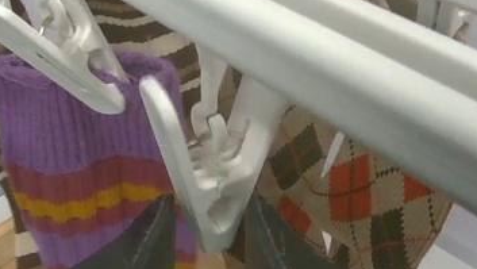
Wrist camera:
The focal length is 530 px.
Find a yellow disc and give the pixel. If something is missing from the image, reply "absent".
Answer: absent
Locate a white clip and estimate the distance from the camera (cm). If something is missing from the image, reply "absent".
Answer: column 216, row 175, 13 centimetres
